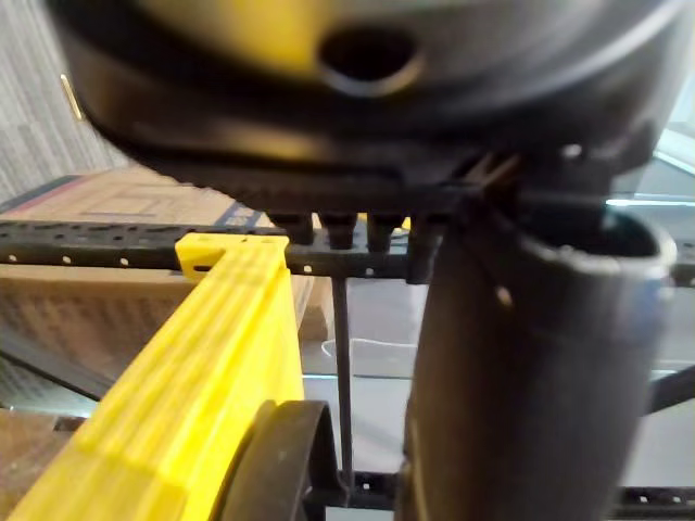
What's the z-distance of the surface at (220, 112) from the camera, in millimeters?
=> Approx. 47 millimeters.
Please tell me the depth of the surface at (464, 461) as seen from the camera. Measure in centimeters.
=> Approx. 6.0 centimeters.
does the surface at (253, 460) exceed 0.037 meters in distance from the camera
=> Yep.
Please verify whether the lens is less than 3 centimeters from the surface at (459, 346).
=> Nope.
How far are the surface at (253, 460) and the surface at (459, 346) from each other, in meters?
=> Approx. 0.069 meters.
